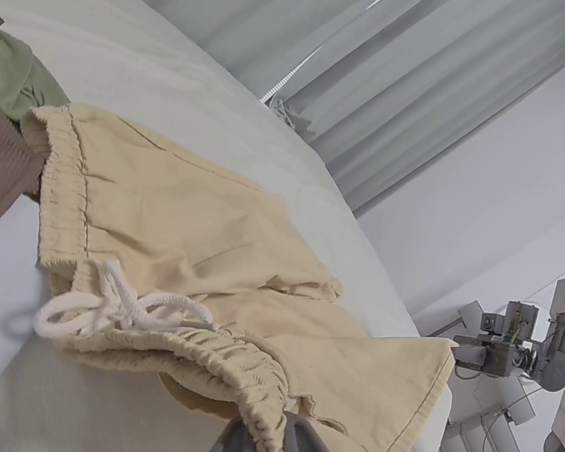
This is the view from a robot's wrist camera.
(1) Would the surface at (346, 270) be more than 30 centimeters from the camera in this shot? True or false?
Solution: true
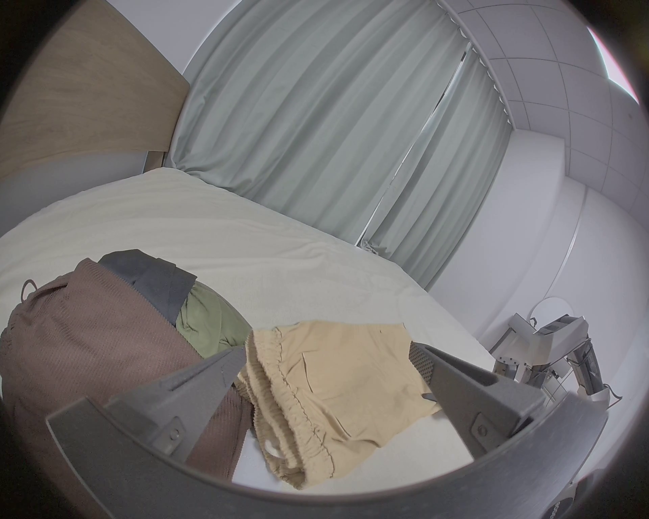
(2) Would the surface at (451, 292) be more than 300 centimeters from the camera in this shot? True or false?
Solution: false
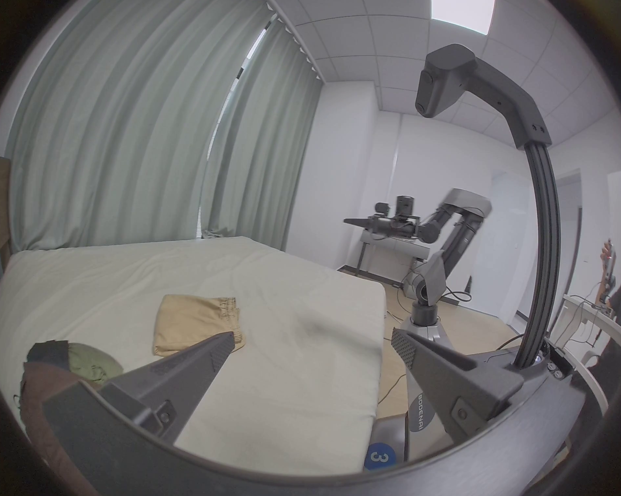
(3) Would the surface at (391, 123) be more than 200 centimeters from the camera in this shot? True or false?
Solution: true
